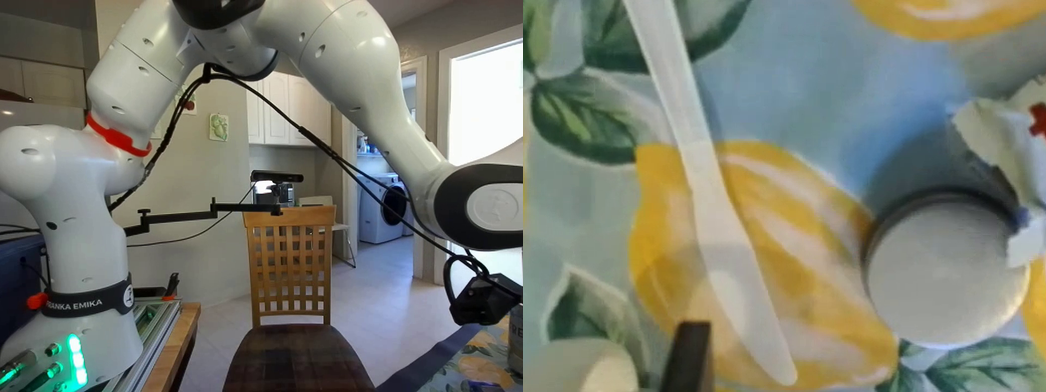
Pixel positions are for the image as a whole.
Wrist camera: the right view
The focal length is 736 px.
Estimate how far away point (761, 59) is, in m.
0.184
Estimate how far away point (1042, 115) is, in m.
0.168
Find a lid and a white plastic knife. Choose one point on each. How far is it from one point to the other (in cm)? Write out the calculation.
Lid: at (948, 269), depth ≈ 19.5 cm
White plastic knife: at (691, 128), depth ≈ 19.2 cm
Gap across the image ≈ 7.7 cm
Depth gap = 19.5 - 19.2 = 0.3 cm
Straight-line distance = sqrt(gap across the image^2 + depth gap^2) = sqrt(7.7^2 + 0.3^2) = 7.7 cm
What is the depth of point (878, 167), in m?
0.193
